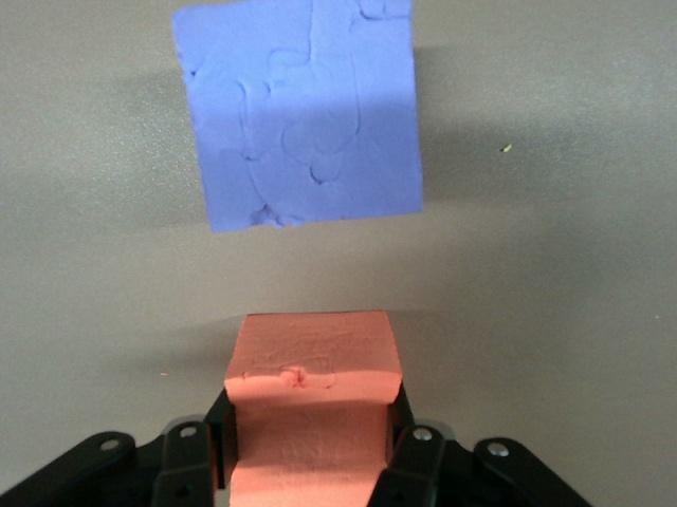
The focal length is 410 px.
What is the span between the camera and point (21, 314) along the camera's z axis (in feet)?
0.598

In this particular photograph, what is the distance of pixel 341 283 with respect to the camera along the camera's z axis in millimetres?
183

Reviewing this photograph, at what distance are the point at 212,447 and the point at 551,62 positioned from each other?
0.605 feet

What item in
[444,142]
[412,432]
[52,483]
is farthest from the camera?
[444,142]

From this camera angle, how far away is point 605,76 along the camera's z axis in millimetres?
165

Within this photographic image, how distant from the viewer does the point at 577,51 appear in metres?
0.162

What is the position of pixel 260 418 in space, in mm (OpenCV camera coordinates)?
(-27, 53, 135)

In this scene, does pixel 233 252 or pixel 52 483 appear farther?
pixel 233 252

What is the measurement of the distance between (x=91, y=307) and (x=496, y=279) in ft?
0.599

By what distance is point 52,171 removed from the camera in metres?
0.168

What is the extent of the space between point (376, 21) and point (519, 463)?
11.8 cm

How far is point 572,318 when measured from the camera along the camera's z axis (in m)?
0.191

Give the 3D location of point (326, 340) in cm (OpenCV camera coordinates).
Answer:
(-0.6, 3.1, 15.6)

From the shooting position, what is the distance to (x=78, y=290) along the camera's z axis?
0.181 meters

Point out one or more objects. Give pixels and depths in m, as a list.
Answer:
- orange block (312, 397): 0.134 m

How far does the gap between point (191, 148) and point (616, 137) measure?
17.7 cm

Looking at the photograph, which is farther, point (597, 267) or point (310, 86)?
point (597, 267)

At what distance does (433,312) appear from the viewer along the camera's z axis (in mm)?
188
